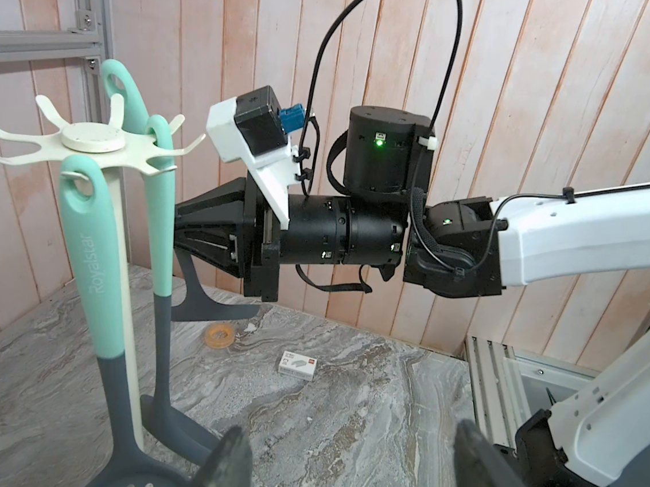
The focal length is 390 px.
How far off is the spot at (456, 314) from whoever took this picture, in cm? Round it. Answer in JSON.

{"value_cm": 73}

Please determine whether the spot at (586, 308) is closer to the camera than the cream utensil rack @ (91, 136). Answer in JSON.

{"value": false}

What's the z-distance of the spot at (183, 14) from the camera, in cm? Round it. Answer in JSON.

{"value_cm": 61}

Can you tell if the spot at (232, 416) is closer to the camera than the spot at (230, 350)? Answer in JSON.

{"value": true}

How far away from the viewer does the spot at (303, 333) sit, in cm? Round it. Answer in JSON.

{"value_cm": 69}

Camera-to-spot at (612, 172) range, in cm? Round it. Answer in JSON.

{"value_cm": 56}

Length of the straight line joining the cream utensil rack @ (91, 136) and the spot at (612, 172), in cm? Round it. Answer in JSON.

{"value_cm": 67}

